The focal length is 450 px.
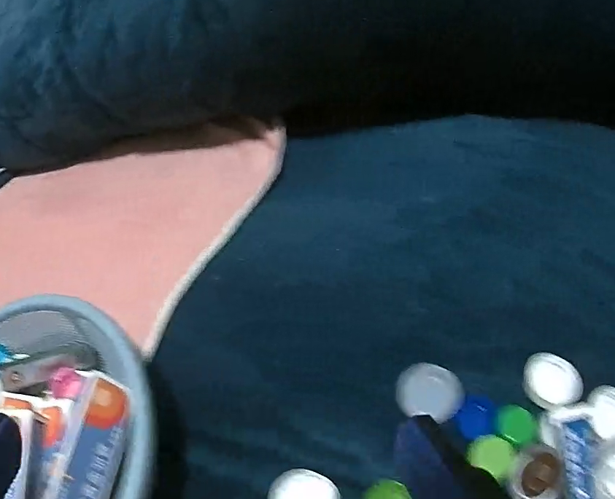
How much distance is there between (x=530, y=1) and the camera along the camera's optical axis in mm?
356

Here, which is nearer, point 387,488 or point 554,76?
point 387,488

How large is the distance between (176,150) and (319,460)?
0.39m

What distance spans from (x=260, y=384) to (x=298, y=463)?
63 mm

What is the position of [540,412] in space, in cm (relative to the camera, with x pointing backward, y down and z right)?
(-23.9, 9.3, 15.0)

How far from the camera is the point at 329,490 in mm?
236

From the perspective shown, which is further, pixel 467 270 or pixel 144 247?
pixel 144 247

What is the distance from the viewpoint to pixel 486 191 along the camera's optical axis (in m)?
0.39

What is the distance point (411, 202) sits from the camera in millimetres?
394

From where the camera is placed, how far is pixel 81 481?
19.3cm

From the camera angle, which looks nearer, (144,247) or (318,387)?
(318,387)

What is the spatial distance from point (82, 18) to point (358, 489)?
0.57 m

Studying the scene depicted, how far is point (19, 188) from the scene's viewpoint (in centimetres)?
54.0

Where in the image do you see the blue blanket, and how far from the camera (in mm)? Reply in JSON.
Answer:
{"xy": [462, 242], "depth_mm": 354}

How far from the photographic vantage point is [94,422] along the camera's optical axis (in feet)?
0.69

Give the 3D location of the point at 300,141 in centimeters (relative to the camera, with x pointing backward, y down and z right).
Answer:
(-48.2, -11.7, -0.4)

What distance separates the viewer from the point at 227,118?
20.91 inches

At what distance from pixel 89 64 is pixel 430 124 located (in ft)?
1.32
